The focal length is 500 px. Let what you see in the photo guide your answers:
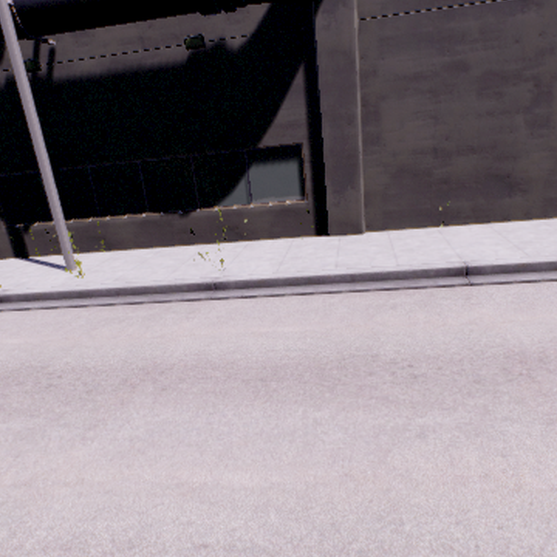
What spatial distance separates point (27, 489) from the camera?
4.64 metres

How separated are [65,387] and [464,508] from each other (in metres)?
5.37

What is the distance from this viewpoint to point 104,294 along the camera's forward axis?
10.7 m

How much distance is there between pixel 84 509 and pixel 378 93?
1138 centimetres

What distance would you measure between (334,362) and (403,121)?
8.14m

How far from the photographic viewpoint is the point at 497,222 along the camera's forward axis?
42.7ft

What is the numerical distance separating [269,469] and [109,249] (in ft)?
38.0

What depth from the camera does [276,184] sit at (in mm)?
13685

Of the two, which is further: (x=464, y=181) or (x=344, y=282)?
(x=464, y=181)

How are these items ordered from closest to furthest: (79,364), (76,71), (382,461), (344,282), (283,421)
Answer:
(382,461) → (283,421) → (79,364) → (344,282) → (76,71)

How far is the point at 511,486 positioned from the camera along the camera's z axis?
402 centimetres

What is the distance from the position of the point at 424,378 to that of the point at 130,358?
14.3 ft

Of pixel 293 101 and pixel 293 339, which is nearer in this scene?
pixel 293 339

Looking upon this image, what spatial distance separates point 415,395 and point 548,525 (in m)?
2.16

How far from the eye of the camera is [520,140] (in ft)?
40.8

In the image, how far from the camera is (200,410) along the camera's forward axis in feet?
19.0

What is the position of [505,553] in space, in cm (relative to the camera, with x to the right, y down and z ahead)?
(164, 199, 337)

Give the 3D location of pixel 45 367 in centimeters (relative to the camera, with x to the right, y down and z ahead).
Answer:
(-359, 141, 754)

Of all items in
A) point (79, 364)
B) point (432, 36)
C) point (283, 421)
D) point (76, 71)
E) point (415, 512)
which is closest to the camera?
point (415, 512)

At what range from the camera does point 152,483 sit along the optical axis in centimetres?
454

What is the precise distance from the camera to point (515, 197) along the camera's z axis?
12.8 meters

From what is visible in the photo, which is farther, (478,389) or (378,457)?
(478,389)

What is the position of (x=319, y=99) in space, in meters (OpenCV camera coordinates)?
(1.00, -4.25, 12.64)
